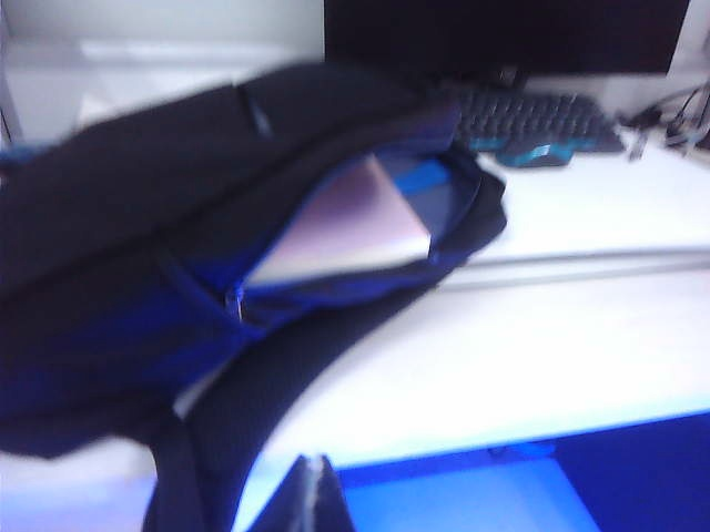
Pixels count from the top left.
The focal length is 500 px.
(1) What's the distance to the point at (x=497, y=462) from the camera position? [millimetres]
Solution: 1193 millimetres
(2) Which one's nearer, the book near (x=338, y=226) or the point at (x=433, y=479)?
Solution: The book near (x=338, y=226)
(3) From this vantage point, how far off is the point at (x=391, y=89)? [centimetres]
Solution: 44.4 centimetres
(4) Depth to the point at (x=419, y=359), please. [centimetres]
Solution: 41.3 centimetres
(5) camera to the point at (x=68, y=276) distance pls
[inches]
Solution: 11.8 inches
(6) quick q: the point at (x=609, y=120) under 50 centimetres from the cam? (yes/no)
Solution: No
